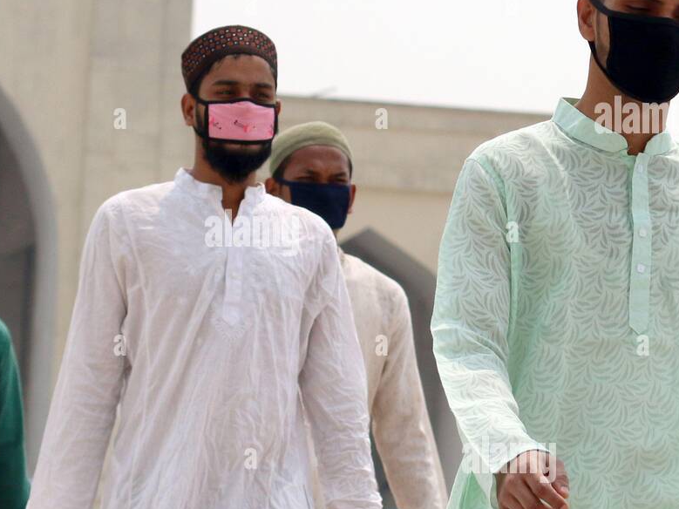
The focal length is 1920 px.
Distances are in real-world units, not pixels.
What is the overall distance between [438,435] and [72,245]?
19.5 ft

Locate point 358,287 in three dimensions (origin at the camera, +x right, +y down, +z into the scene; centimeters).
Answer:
(5, 9, 523)

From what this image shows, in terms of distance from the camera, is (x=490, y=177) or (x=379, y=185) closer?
(x=490, y=177)

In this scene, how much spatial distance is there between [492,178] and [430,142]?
1488 cm

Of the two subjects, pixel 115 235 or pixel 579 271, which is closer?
pixel 579 271

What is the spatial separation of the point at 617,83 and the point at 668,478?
718 mm

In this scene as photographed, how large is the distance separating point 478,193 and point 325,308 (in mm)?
870

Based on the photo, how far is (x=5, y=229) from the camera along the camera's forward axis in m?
21.6

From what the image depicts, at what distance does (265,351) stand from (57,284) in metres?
11.4

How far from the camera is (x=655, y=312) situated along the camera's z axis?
3356mm

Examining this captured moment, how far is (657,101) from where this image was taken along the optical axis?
11.6 ft

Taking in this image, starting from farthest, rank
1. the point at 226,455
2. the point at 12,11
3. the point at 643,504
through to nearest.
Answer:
the point at 12,11, the point at 226,455, the point at 643,504

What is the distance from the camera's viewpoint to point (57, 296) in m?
15.2

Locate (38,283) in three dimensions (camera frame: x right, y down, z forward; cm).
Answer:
(-253, 24, 1602)

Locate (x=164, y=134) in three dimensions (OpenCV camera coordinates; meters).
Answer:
(-1.40, -0.96, 15.35)

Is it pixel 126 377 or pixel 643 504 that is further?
pixel 126 377

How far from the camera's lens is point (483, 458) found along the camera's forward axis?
3.04m

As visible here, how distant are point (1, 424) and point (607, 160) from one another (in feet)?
7.64

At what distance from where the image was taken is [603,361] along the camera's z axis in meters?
3.33

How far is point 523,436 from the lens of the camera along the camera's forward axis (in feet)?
9.80

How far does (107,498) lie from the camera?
396cm

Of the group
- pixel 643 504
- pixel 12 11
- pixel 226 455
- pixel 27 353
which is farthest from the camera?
pixel 27 353

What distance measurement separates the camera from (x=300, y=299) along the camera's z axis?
4093mm
